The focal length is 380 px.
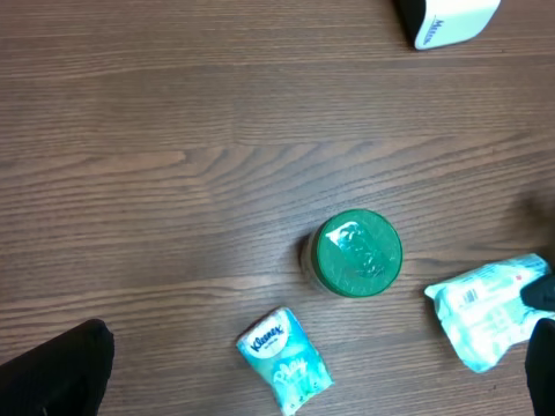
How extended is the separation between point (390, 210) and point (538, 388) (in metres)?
0.285

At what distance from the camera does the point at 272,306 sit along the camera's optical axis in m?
0.341

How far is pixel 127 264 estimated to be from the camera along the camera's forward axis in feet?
1.117

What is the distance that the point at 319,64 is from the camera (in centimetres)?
39.3

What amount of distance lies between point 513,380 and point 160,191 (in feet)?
1.251

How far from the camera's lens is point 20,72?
1.213 feet

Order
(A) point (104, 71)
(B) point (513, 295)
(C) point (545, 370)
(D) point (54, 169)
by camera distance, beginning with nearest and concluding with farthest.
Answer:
(C) point (545, 370)
(B) point (513, 295)
(D) point (54, 169)
(A) point (104, 71)

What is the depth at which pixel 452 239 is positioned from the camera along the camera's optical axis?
364mm

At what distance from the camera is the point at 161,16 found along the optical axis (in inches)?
15.42

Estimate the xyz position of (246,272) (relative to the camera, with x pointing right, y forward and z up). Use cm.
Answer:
(-2.7, 34.5, -5.8)

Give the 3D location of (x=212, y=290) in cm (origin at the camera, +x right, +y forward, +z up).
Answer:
(-5.7, 34.0, -7.4)

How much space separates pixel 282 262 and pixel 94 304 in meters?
0.165

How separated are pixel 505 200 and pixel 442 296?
0.138m

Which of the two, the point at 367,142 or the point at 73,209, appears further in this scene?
the point at 367,142

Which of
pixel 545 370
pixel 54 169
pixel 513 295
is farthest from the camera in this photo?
pixel 54 169

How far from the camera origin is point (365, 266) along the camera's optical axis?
10.50 inches

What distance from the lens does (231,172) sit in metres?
0.363

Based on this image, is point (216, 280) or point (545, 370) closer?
point (545, 370)

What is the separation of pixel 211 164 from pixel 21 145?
0.168 m

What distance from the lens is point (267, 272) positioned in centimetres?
34.6

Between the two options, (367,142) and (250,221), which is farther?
(367,142)

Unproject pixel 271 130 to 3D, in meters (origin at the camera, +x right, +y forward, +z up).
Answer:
(-0.005, 0.375, 0.077)

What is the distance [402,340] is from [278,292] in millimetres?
125
